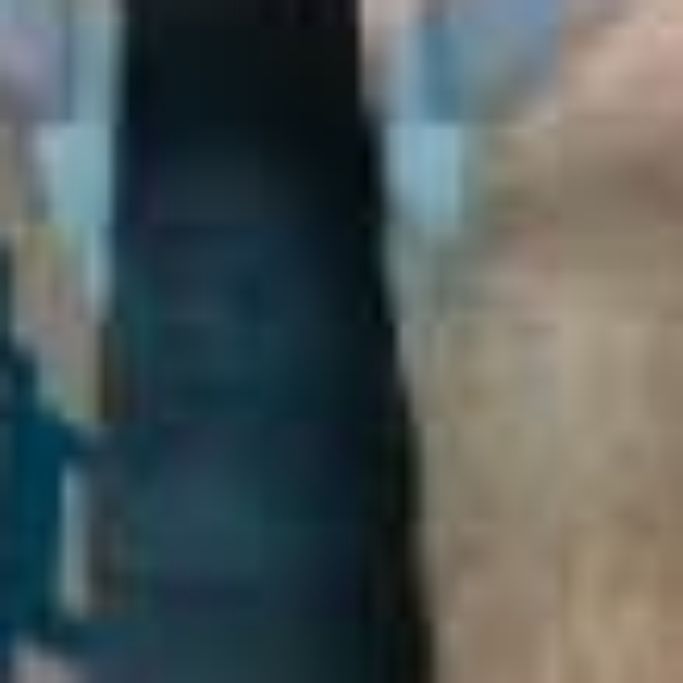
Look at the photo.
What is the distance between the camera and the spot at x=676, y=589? 0.249 m
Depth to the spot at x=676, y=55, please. 0.302 m
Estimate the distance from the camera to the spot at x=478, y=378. 0.288 m
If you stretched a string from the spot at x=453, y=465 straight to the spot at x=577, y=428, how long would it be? 0.028 m
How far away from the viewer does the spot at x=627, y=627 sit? 0.250 m
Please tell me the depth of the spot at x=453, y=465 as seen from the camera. 0.281 m
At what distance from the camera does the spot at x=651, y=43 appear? 0.306 m
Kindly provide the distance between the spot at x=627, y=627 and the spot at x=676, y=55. 0.132 m
